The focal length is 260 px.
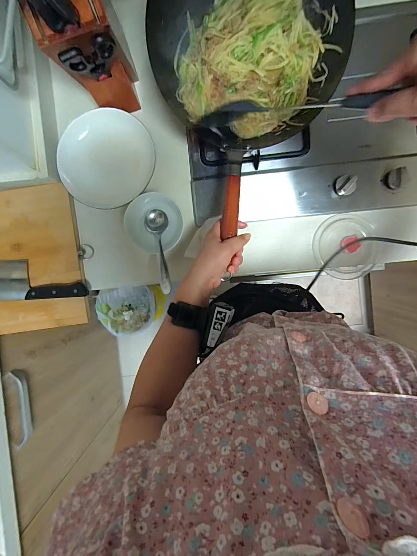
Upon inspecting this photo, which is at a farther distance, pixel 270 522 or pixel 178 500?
pixel 178 500

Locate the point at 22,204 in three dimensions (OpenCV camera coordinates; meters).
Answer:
(-0.400, -0.159, 0.560)

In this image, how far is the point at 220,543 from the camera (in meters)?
0.142

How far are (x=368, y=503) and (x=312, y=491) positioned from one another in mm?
27

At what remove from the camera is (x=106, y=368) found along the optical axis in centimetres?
114.3

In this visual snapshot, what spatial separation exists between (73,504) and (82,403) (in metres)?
0.846

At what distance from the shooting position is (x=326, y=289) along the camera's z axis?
1.363 m

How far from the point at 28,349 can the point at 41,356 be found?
0.202 feet

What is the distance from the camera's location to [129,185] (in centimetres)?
55.1

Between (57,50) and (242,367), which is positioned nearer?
(242,367)

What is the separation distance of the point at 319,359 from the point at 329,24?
0.515m

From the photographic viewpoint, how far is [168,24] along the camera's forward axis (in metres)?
0.422

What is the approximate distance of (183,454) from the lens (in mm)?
202

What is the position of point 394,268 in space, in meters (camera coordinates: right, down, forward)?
(0.777, -0.040, 1.088)

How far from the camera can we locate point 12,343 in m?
0.699

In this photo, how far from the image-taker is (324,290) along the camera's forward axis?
136.8cm

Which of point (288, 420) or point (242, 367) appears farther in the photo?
point (242, 367)

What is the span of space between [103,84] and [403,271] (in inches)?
46.20

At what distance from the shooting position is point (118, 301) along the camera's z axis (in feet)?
3.662

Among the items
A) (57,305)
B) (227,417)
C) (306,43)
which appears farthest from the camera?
(57,305)

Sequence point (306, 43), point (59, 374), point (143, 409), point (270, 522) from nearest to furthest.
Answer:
point (270, 522) → point (143, 409) → point (306, 43) → point (59, 374)

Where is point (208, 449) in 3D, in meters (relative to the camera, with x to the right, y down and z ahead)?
(0.000, 0.129, 0.195)

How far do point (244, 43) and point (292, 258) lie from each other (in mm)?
381
